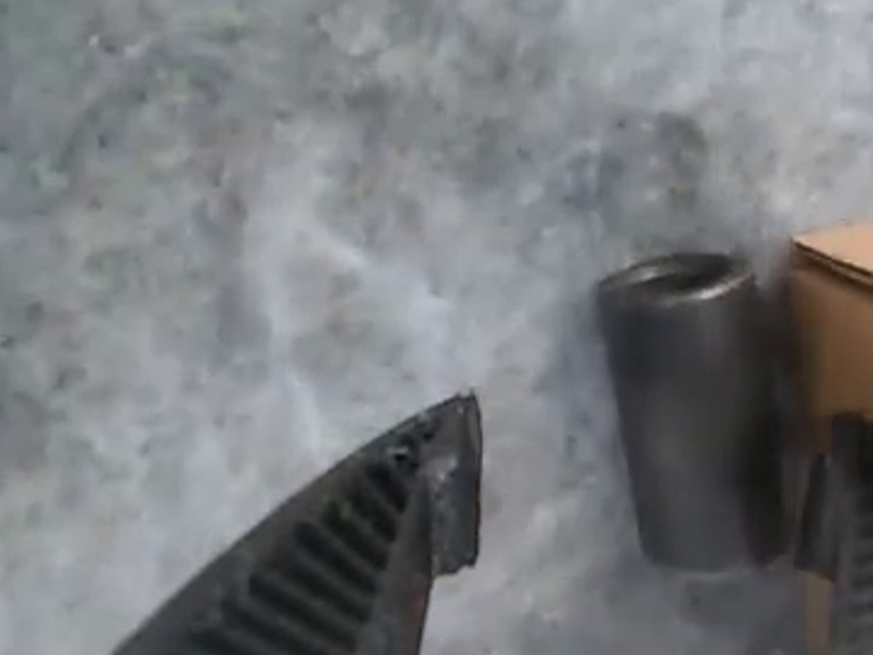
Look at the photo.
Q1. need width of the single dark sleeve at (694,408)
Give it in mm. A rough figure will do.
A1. 18 mm.

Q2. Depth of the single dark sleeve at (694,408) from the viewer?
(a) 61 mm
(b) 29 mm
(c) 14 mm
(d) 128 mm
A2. d

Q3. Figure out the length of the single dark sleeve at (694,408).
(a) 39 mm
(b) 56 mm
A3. a

